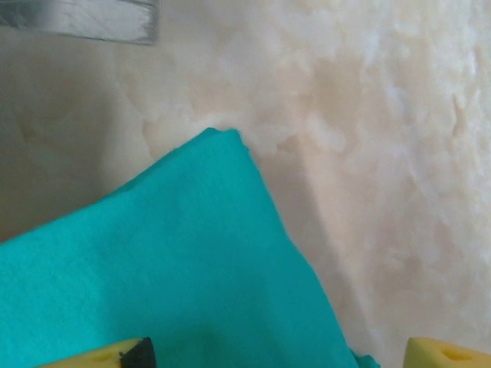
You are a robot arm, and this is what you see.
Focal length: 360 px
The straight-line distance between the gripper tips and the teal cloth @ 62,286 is 8.2 cm.
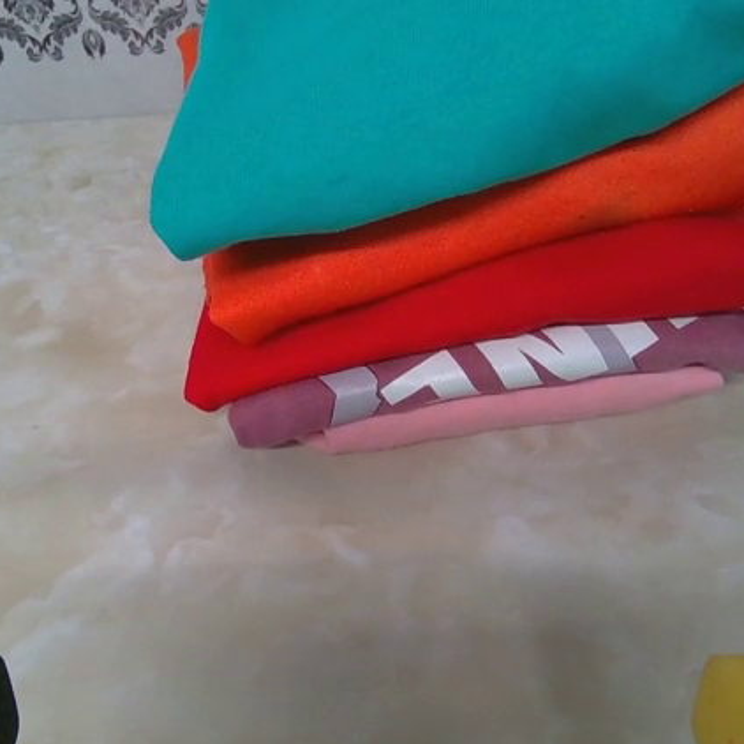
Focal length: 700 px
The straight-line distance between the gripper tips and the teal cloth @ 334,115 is 12.8 cm.
